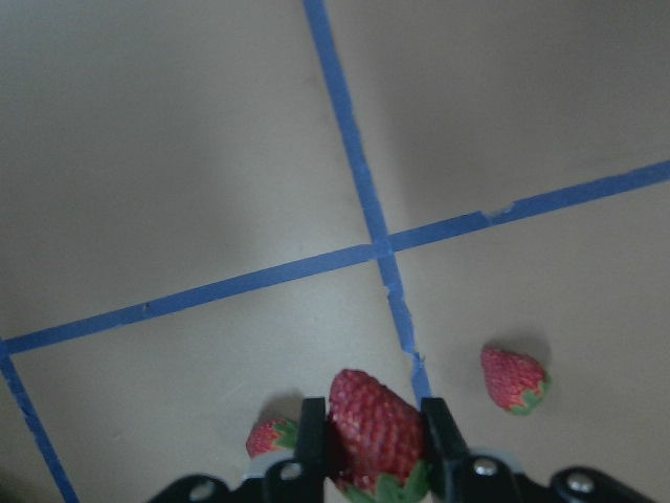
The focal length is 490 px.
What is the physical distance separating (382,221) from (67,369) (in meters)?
0.21

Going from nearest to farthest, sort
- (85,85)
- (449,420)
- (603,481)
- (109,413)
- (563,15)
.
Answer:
(603,481)
(449,420)
(563,15)
(85,85)
(109,413)

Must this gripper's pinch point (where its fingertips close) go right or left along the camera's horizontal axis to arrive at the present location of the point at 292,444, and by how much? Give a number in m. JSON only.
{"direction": "left", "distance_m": 0.036}

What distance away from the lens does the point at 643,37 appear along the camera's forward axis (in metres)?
0.22

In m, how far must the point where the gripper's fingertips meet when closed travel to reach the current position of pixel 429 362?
0.12

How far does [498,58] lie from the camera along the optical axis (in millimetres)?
229

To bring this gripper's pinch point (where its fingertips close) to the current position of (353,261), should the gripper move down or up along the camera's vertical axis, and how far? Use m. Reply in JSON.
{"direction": "up", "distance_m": 0.054}

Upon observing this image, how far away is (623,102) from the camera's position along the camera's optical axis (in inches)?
9.05

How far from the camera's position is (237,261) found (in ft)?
0.86

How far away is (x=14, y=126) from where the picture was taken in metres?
0.25

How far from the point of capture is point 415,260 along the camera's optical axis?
0.841ft

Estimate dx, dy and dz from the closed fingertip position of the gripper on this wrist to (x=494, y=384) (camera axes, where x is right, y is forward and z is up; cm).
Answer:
(6.9, 8.9, -0.9)

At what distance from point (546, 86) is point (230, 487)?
0.945 feet

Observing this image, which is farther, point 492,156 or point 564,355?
point 564,355

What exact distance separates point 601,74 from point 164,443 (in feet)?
1.02

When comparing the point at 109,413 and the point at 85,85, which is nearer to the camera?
the point at 85,85

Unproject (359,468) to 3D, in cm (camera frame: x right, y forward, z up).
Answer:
(0.6, 12.5, -5.5)

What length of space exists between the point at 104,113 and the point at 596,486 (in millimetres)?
258

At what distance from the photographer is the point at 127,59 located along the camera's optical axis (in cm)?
24.1

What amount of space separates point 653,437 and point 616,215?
133 mm

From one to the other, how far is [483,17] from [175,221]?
18.3cm

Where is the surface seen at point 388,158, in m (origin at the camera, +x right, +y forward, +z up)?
(0.026, 0.244, 0.048)

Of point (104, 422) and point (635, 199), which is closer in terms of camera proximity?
point (635, 199)

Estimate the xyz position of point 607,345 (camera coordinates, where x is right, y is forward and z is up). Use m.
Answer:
(0.146, 0.261, -0.049)

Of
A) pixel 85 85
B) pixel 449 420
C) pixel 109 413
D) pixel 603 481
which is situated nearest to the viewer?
pixel 603 481

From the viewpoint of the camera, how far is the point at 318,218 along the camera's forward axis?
0.25 m

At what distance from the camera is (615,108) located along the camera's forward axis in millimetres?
231
